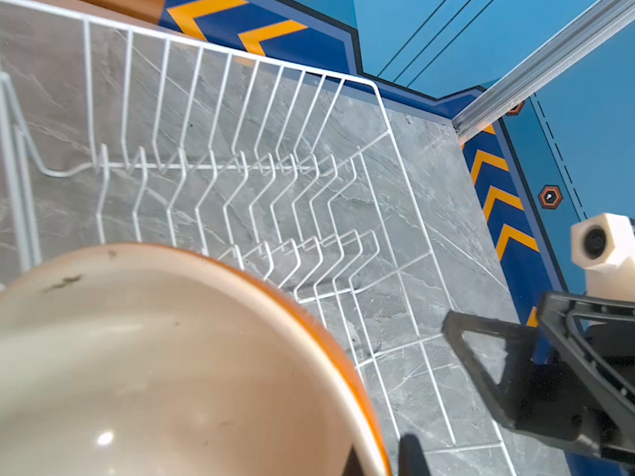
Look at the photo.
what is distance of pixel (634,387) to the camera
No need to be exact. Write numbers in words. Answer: One hundred fifty-seven millimetres
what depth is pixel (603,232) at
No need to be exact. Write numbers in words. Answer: Two hundred twenty-nine millimetres
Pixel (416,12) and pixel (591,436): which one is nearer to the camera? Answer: Pixel (591,436)
